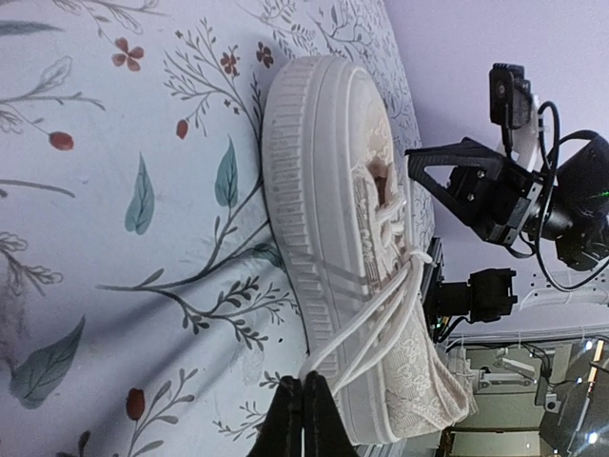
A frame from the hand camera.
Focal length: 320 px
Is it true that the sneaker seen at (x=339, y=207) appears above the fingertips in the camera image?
Yes.

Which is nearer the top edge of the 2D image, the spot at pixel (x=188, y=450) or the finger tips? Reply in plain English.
The finger tips are nearer the top of the 2D image than the spot at pixel (x=188, y=450).

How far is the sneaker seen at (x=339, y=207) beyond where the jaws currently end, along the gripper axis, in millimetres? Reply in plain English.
The approach depth from the fingertips to the sneaker seen at (x=339, y=207) is about 68 mm.

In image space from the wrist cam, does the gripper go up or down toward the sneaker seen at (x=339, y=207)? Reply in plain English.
For the jaws to point directly at the sneaker seen at (x=339, y=207), the camera frame direction is up.

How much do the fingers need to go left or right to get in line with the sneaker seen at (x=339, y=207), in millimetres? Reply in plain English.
For the fingers to line up with the sneaker seen at (x=339, y=207), the hand should shift 16 mm to the right.

